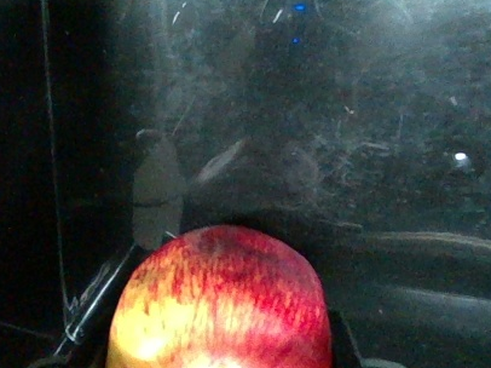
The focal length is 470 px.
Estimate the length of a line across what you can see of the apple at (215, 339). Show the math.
Physical size ~ 6.1 cm
Edges: (109, 339), (331, 339)
Size in pixels = 331 - 109 = 222 px
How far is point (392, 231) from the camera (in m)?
0.18
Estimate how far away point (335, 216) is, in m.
0.18
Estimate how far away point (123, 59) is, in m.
0.17
